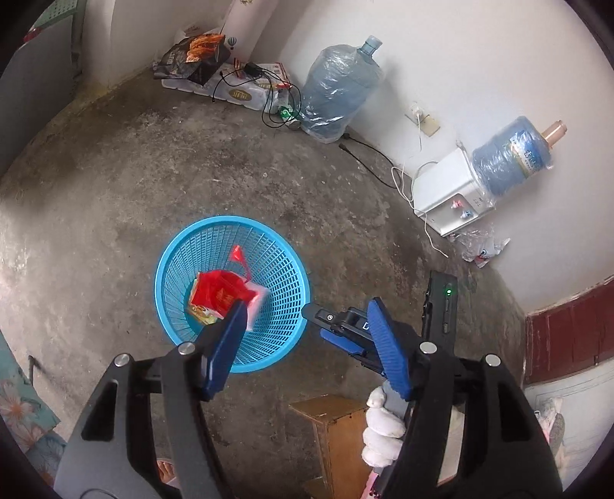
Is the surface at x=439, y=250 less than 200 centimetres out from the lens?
Yes
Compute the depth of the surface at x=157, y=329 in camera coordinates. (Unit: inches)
Depth: 16.6 inches.
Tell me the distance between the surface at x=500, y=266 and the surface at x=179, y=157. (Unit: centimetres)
Estimated: 203.2 centimetres.
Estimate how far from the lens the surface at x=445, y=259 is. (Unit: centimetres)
It's about 106.7 centimetres away.
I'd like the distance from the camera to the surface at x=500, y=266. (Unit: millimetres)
Approximately 1350 millimetres.
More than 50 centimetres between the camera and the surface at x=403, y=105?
Yes
